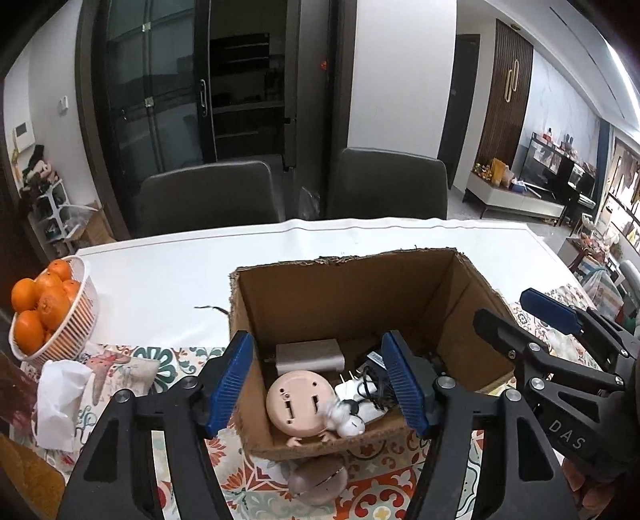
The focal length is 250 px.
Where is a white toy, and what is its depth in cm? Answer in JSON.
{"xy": [343, 418], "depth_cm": 20.2}
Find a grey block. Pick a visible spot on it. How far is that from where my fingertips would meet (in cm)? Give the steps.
Where the fingertips would meet: at (316, 336), depth ~ 13.1 cm
Grey block: at (310, 353), depth ~ 27.5 cm
Ahead = object depth - fingertip depth = 27.5 - 13.1 = 14.4 cm
Right of the fingertips ~ -0.8 cm
Down from the fingertips ~ 6.0 cm
Distance = sqrt(ahead**2 + right**2 + down**2) = sqrt(14.4**2 + (-0.8)**2 + 6.0**2) = 15.6 cm
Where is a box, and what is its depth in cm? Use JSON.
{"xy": [352, 296], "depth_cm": 25.1}
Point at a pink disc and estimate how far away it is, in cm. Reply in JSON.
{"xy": [298, 404], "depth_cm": 21.2}
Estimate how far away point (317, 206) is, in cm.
167.4
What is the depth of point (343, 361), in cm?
26.8
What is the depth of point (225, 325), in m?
0.334
